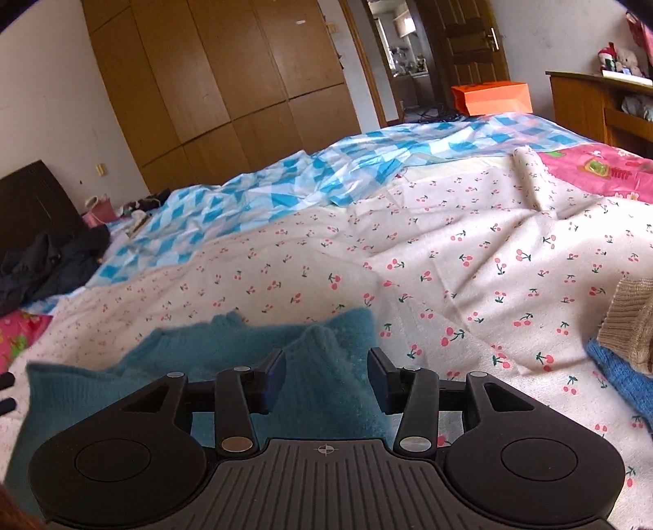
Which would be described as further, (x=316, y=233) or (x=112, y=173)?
(x=112, y=173)

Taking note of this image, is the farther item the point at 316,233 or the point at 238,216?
the point at 238,216

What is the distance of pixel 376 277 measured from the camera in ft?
0.936

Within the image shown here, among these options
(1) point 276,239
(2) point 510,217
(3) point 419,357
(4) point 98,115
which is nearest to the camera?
(3) point 419,357

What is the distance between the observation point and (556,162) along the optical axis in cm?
40.2

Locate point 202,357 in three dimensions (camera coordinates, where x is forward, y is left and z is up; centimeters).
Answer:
(27.2, 12.2, -7.3)

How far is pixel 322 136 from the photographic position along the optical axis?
6.435ft

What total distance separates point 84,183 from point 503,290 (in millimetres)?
2016

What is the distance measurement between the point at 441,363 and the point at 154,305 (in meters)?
0.376

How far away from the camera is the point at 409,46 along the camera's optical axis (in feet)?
10.863

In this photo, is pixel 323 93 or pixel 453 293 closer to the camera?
pixel 453 293

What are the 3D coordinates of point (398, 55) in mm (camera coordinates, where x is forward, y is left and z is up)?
(3597, -1067, 3439)

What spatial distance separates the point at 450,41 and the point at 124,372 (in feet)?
9.816

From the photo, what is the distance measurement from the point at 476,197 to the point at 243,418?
0.427 meters

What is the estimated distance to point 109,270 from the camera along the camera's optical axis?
669 millimetres

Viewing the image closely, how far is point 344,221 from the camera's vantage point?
1.539ft

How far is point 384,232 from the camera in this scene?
39.2 cm

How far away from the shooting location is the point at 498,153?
46.0 centimetres

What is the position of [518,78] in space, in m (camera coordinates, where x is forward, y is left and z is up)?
(1.472, -1.343, 1.439)

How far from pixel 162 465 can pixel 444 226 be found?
0.331 m

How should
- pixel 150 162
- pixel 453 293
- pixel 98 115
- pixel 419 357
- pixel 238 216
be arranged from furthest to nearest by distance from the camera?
pixel 150 162
pixel 98 115
pixel 238 216
pixel 453 293
pixel 419 357

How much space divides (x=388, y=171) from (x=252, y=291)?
31.8 cm

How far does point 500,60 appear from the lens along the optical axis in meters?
1.492
